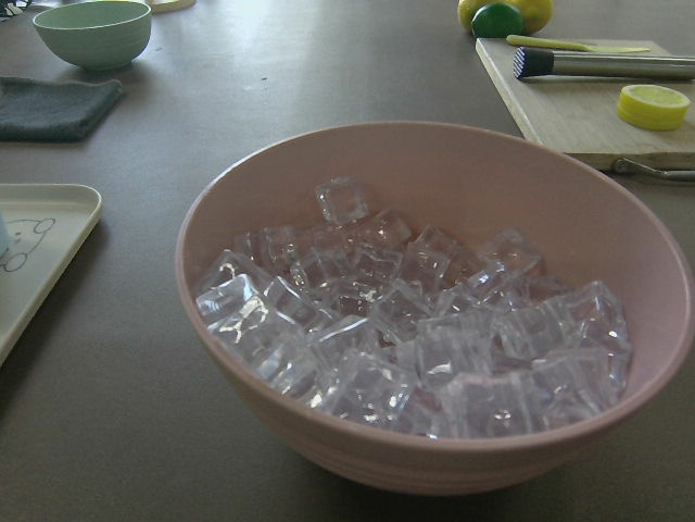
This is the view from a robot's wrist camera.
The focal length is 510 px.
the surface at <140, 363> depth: 27.4 centimeters
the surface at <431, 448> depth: 13.5 centimeters
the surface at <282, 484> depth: 22.4 centimeters
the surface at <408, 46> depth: 69.6 centimeters
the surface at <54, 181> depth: 41.8 centimeters
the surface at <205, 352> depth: 28.1 centimeters
